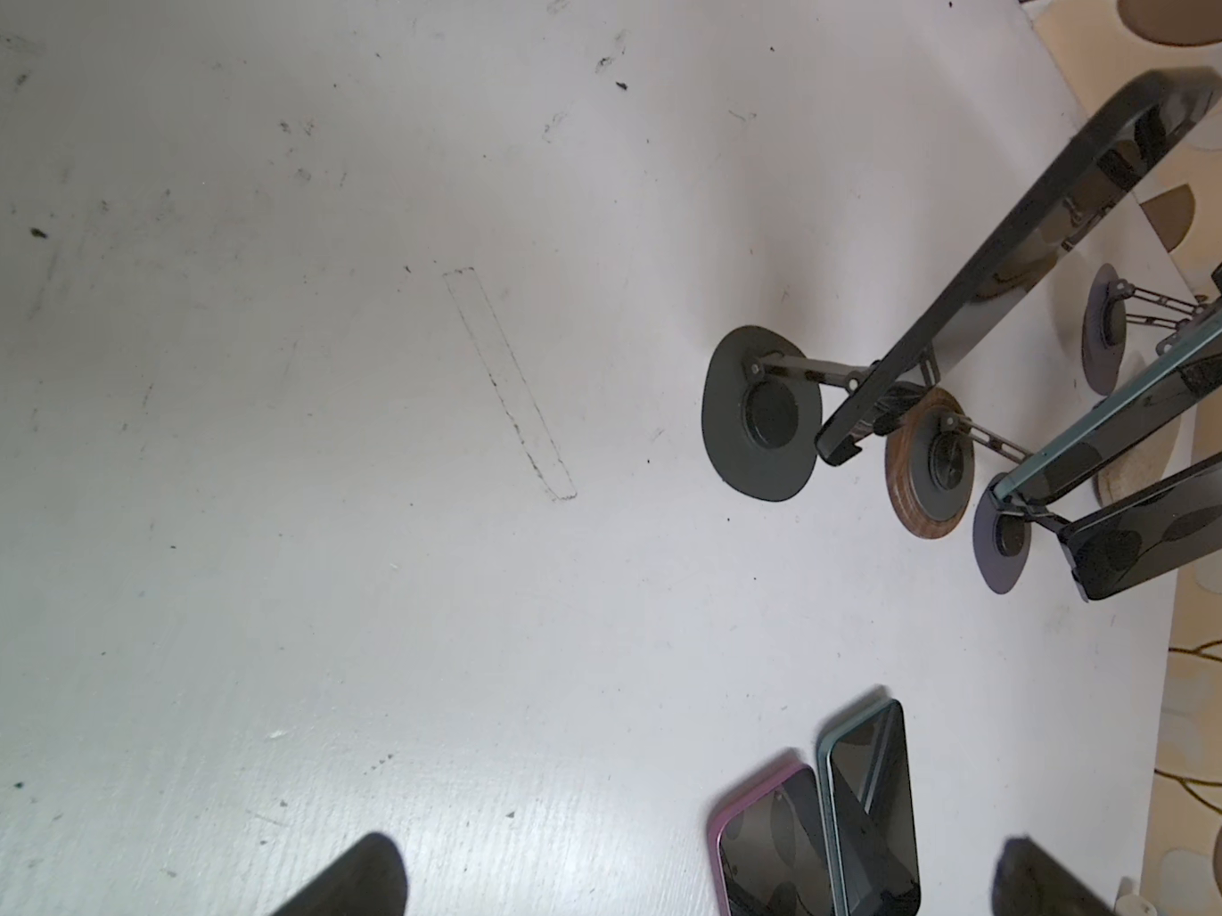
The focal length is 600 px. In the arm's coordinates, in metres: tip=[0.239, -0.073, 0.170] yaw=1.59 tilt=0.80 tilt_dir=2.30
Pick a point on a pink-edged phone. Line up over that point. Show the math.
Pink-edged phone: at (765, 830)
Spot straight below the gripper: (436, 688)
Offset right in the picture: about 0.157 m
Offset up in the picture: about -0.088 m
Picture right, in the arm's axes = (cos(yaw), sin(yaw)) = (cos(1.59), sin(1.59)) = (-0.019, 1.000)
Picture up, in the arm's axes = (-sin(yaw), cos(yaw)) = (-1.000, -0.019)
Move = offset right * picture right + offset up * picture up = 0.157 * (-0.019, 1.000) + (-0.088) * (-1.000, -0.019) = (0.085, 0.159) m
Goal = tip + move = (0.239, -0.073) + (0.085, 0.159) = (0.324, 0.086) m
Length of the move = sqrt(0.085^2 + 0.159^2) = 0.180 m
Lined up before moving (within 0.02 m)? 0.180 >= 0.02, so no
